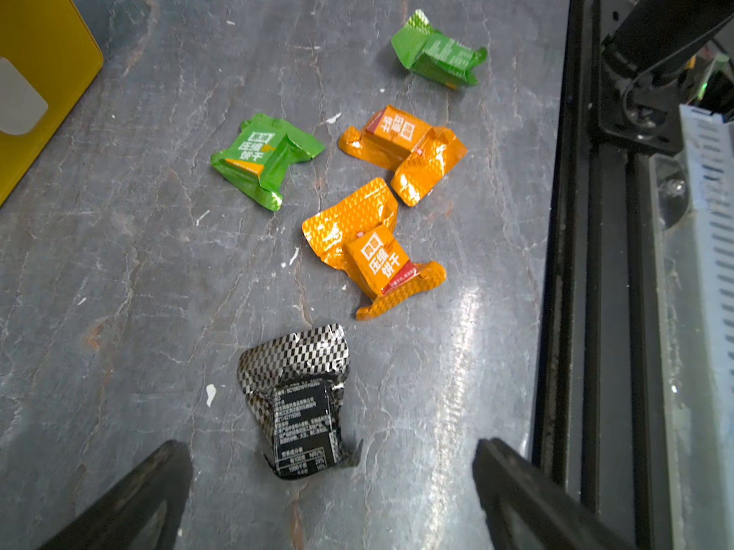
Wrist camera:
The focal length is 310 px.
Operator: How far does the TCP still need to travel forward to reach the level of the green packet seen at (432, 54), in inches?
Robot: About 10.4 in.
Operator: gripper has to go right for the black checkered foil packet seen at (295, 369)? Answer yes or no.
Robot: No.
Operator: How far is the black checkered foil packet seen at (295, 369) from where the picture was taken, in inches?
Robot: About 7.0 in.
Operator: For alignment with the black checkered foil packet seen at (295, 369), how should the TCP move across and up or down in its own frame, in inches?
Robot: Left: 0.8 in, down: 1.5 in.
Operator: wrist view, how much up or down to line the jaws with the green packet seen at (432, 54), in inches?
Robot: Up: 5.1 in.
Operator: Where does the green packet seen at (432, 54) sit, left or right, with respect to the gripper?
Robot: Right.
